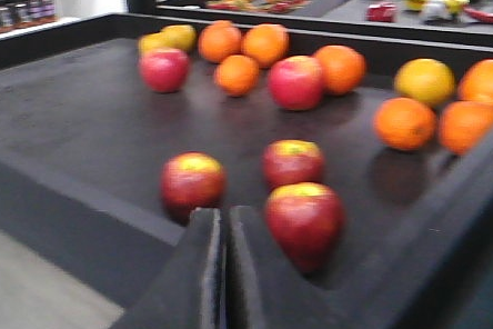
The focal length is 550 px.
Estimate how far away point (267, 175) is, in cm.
62.7
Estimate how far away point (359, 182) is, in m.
0.693
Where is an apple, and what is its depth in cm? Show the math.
Pixel: (305, 217)
Opposite edges: (283, 186), (331, 253)
Span in pixels = sqrt((331 - 283)^2 + (253 - 186)^2) = 82 px
Physical span ≈ 7.6 cm
Distance = focal length * physical span / span in pixels = 550 * 7.6 / 82 = 51.0 cm
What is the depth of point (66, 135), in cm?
92.4
